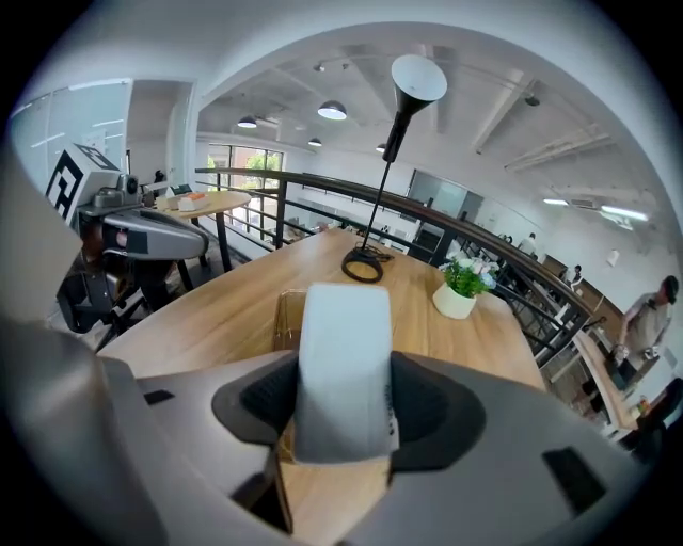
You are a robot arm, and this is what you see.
range to the spot at pixel (335,138): 4684 millimetres
farther from camera (the tissue pack seen at (342,352) vs the holder seen at (286,311)): The holder
depth reading for the spot at pixel (284,300): 244 millimetres
depth of the spot at pixel (340,175): 5417 millimetres
the spot at pixel (375,304) camera depth: 96 millimetres
the holder seen at (286,311) distance from the tissue pack seen at (342,352): 206 millimetres
Distance (the spot at pixel (340,175), the spot at pixel (427,287)): 6124 millimetres
the spot at pixel (427,287) camera range: 556 millimetres
